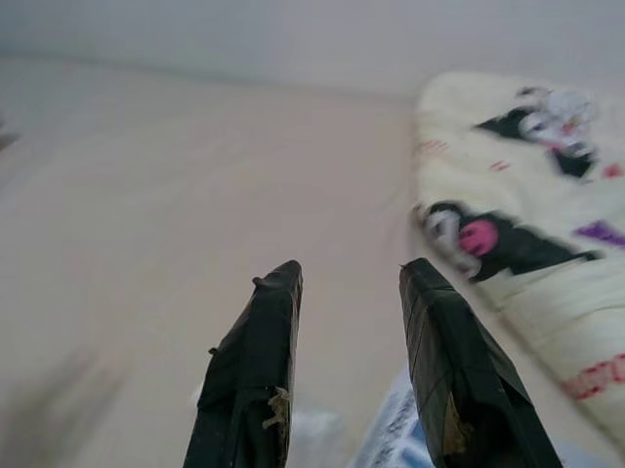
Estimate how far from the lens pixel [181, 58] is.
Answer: 98.7 cm
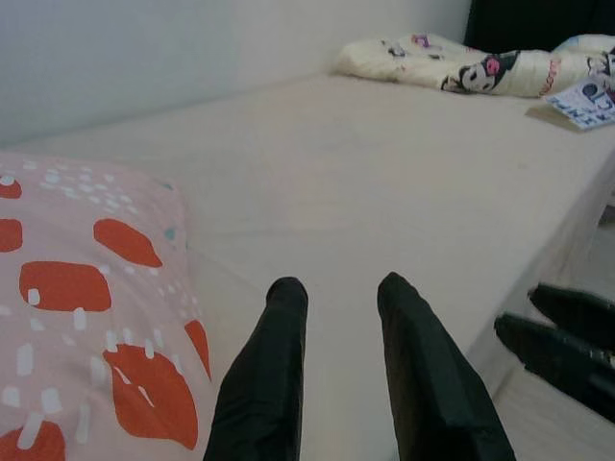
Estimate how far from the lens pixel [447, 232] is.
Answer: 56.3 cm
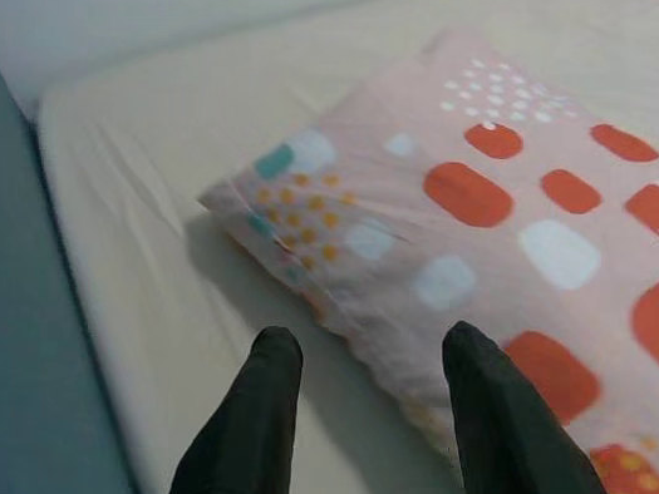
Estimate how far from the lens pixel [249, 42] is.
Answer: 88.7 cm
